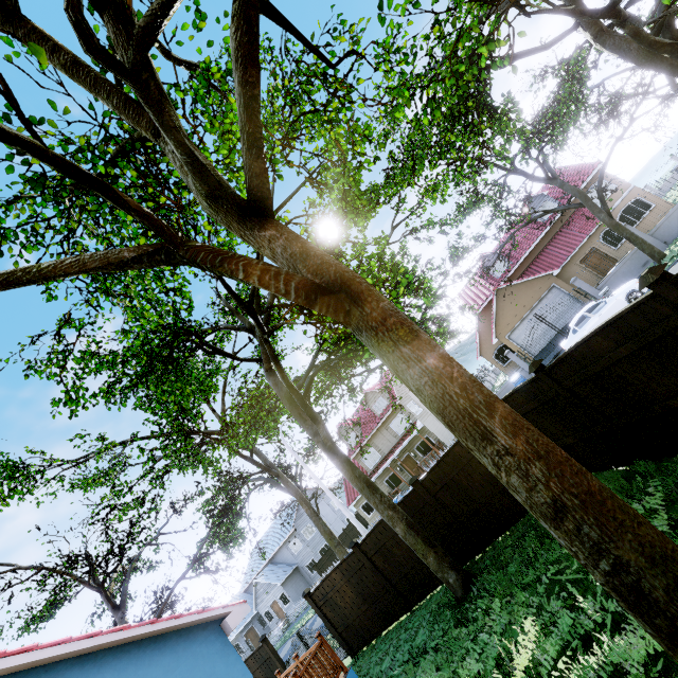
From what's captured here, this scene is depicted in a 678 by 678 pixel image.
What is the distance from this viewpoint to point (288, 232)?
3434mm

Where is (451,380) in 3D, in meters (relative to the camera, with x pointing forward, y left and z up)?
(2.61, -0.87, -0.32)

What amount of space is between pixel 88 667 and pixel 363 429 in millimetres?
29246

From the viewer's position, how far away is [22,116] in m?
2.23

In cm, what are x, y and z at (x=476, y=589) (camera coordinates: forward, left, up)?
(796, -322, -588)

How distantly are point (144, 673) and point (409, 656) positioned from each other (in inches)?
235

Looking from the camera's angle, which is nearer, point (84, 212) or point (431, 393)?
point (431, 393)

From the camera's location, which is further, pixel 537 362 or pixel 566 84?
pixel 566 84

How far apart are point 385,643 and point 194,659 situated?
19.4ft

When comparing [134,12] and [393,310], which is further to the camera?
[134,12]

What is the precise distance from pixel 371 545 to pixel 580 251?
28.1 meters

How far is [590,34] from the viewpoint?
8.59 m

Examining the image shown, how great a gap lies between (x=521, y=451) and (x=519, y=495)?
0.32m

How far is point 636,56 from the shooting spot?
8242 millimetres

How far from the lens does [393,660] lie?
8.94 m

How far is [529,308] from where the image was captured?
26.0 m

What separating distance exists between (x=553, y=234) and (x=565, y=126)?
70.6 ft

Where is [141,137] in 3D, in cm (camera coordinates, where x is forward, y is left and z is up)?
(516, 301, 307)

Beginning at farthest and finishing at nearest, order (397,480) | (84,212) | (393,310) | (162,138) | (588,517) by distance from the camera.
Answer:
1. (397,480)
2. (84,212)
3. (162,138)
4. (393,310)
5. (588,517)

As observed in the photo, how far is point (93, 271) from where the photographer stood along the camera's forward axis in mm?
3432

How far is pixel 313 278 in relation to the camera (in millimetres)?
3217

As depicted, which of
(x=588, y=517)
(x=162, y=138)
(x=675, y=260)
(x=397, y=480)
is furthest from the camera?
(x=397, y=480)

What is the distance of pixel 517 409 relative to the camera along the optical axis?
815cm
